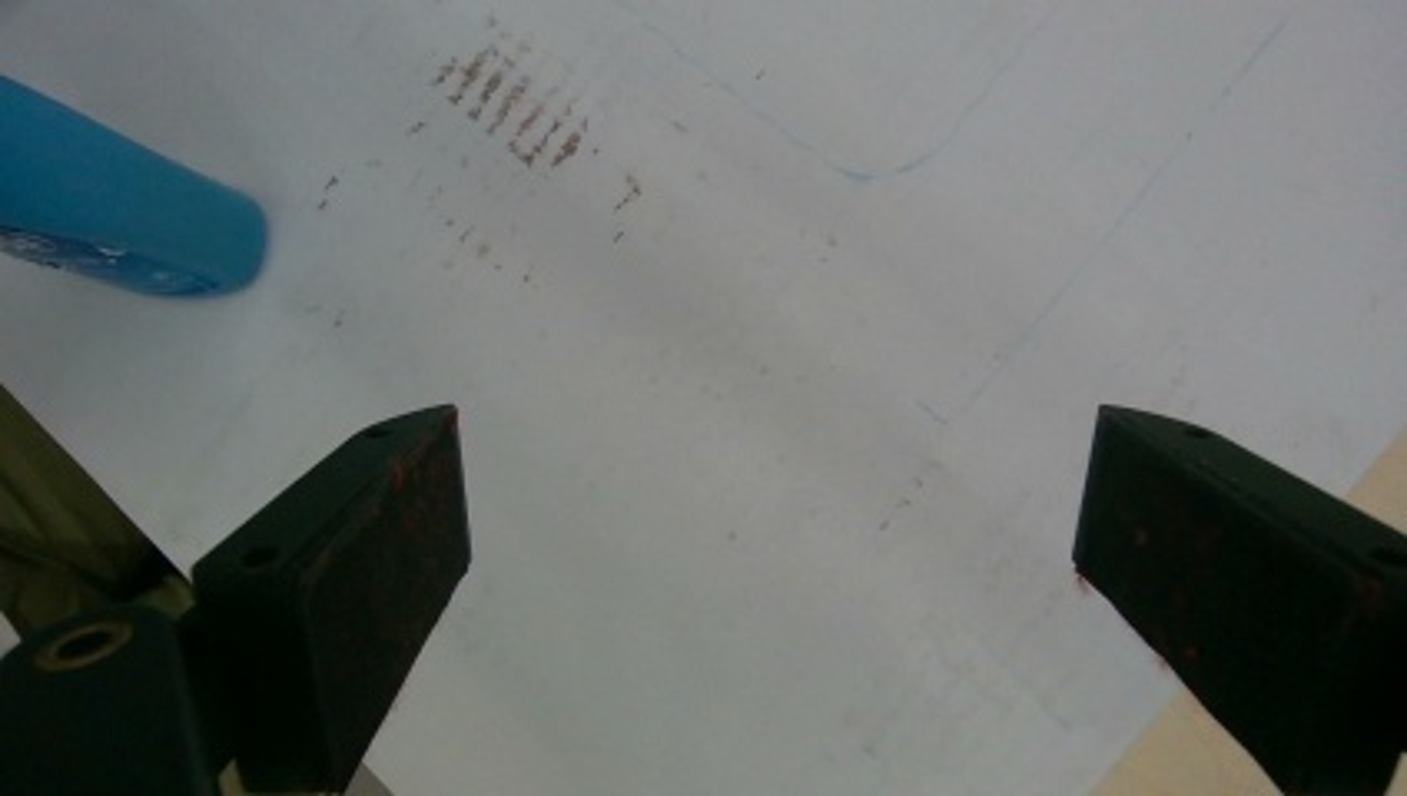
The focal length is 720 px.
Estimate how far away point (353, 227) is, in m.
0.327
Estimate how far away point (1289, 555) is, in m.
0.064
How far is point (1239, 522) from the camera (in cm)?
6.9
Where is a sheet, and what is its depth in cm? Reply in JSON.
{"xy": [764, 412], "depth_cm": 30.0}
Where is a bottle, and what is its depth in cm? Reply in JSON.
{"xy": [117, 207], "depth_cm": 26.6}
